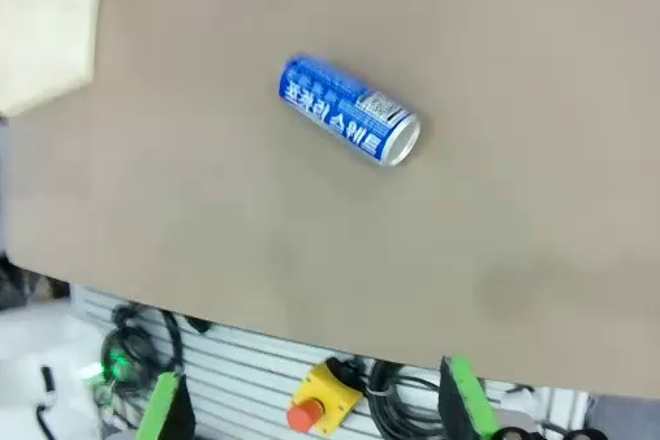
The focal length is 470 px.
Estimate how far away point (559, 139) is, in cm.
34.7
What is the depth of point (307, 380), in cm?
59.6
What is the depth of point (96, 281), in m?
0.693
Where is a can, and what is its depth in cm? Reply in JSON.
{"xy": [322, 91], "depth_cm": 39.6}
